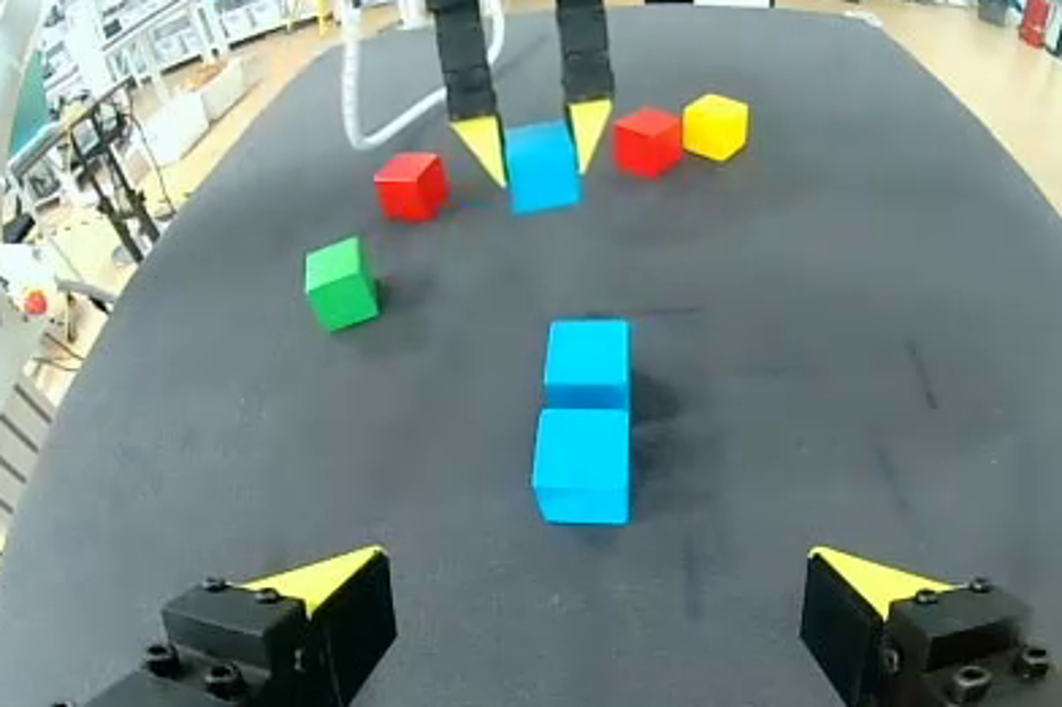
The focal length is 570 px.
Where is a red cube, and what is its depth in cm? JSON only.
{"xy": [413, 185], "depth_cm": 29.7}
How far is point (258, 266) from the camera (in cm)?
30.1
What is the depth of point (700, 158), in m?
0.35
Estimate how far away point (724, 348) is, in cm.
24.6
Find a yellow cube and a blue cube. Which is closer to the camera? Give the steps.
Yellow cube: pixel (719, 120), depth ≈ 32.7 cm
Blue cube: pixel (581, 478), depth ≈ 17.6 cm
Depths: 17.6 < 32.7
Closer to the camera: blue cube
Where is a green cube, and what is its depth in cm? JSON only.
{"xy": [340, 269], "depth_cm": 24.9}
